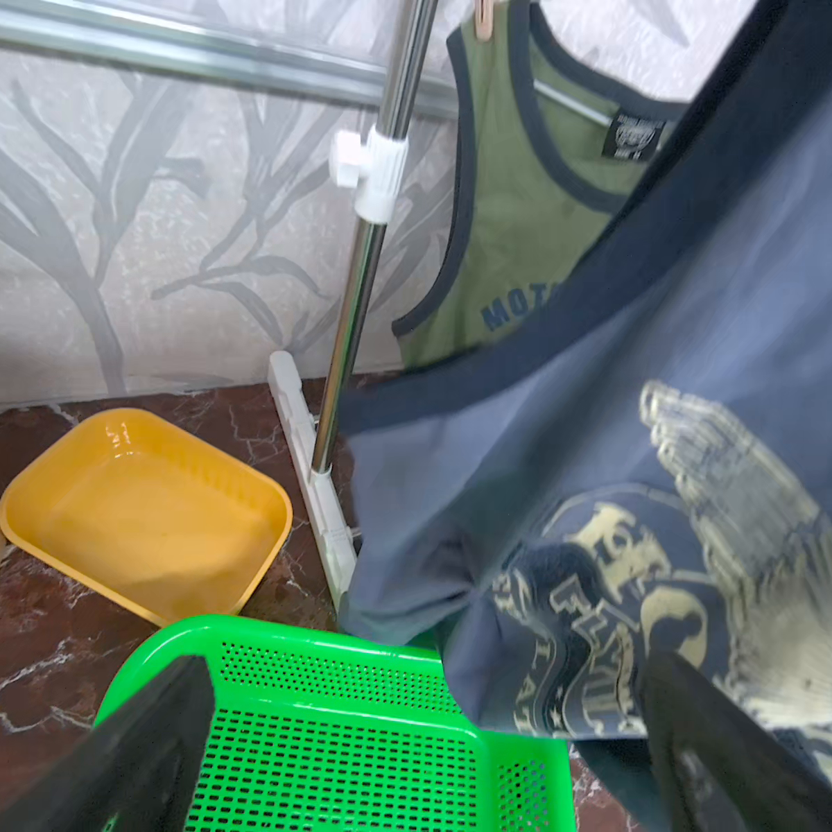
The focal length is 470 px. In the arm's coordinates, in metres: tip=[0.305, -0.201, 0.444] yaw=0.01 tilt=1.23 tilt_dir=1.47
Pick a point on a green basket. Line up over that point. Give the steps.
Green basket: at (342, 743)
Spot straight below the gripper: (275, 823)
Offset right in the image ≈ 0.050 m
Offset up in the image ≈ 0.056 m
Image right, in the arm's axes = (cos(yaw), sin(yaw)) = (cos(0.01), sin(0.01)) = (1.000, 0.010)
Image up, in the arm's axes = (-sin(yaw), cos(yaw)) = (-0.010, 1.000)
Move = offset right · image right + offset up · image up = 0.050 · (1.000, 0.010) + 0.056 · (-0.010, 1.000) = (0.049, 0.057) m
New position = tip + move = (0.305, -0.201) + (0.049, 0.057) = (0.354, -0.144) m
Distance to move = √(0.049² + 0.057²) = 0.075 m
Lined up to begin with (within 0.02 m)? 0.075 ≥ 0.02, so no
